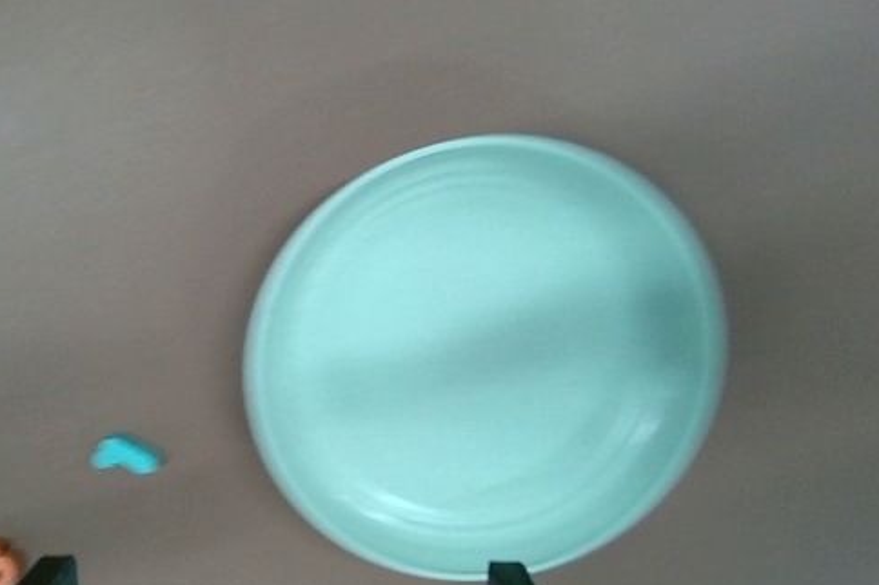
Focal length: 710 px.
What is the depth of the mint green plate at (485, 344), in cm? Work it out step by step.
Actual span ≈ 20.2 cm
Opposite edges: (245, 391), (723, 322)
Span in the image = √((723 - 245)² + (391 - 322)²) = 483 px
Distance from the camera = focal length × actual span / span in the image = 710 × 20.2 / 483 = 29.7 cm
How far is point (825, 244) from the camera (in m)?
0.310
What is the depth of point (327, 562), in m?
0.350
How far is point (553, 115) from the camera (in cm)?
29.5
